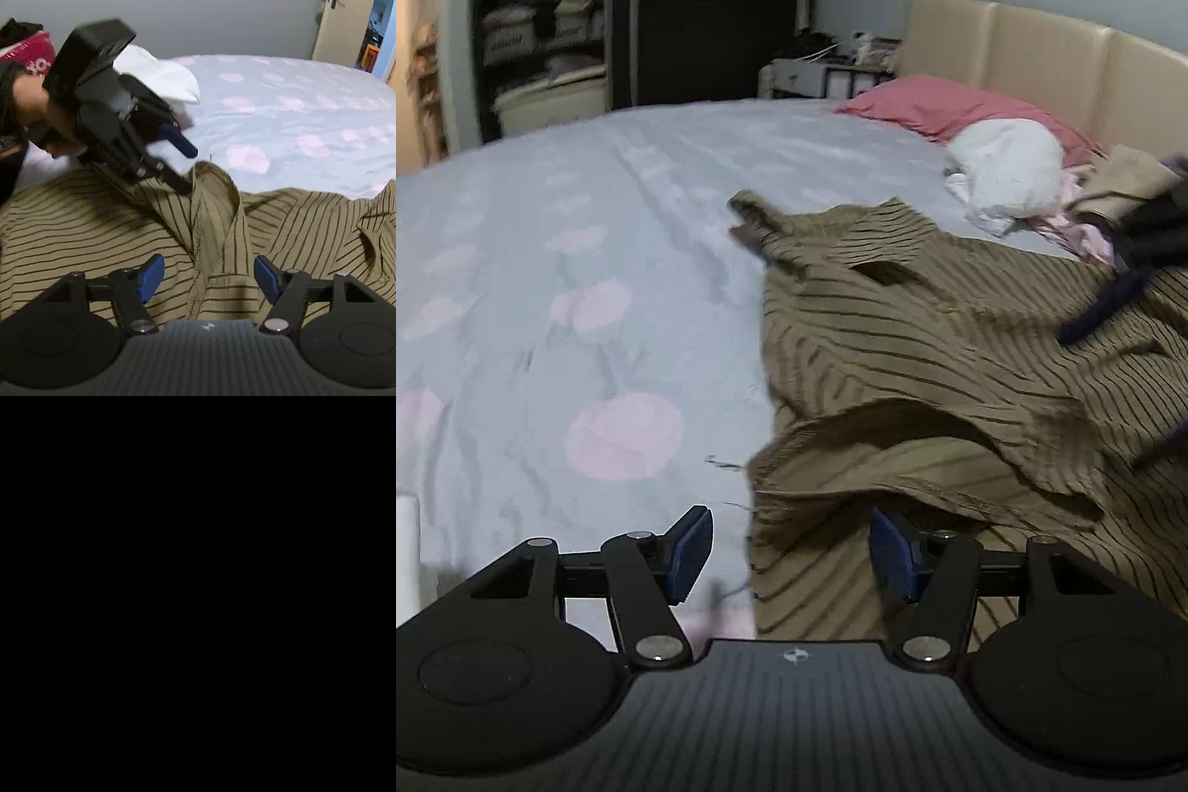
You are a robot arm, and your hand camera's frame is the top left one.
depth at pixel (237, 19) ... 1.222 meters
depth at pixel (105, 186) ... 0.301 meters
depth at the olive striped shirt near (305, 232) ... 0.254 meters
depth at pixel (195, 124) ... 0.405 meters
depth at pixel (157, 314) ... 0.196 meters
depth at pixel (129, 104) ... 0.212 meters
